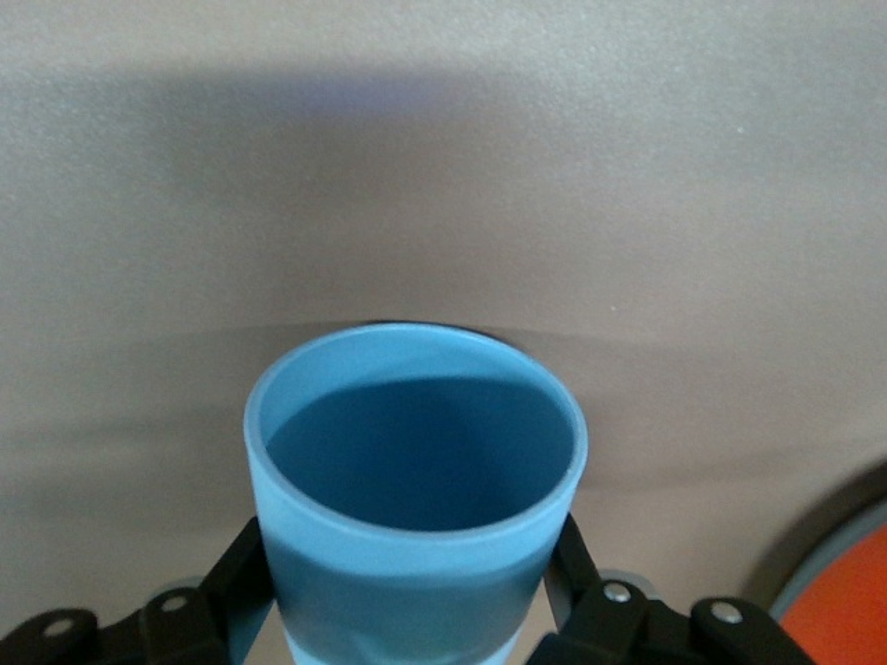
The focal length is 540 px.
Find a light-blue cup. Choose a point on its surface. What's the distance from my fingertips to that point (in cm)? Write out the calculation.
Where the fingertips would meet: at (411, 529), depth ≈ 16.4 cm
Light-blue cup: at (417, 450), depth ≈ 16.9 cm
Ahead = object depth − fingertip depth = 16.9 − 16.4 = 0.5 cm
Right of the fingertips ≈ 0.2 cm
Down from the fingertips ≈ -2.3 cm
Total distance = √(ahead² + right² + down²) = √(0.5² + 0.2² + (-2.3)²) = 2.4 cm
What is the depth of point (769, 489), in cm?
17.8
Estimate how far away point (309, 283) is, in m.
0.146
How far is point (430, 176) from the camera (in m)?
0.136
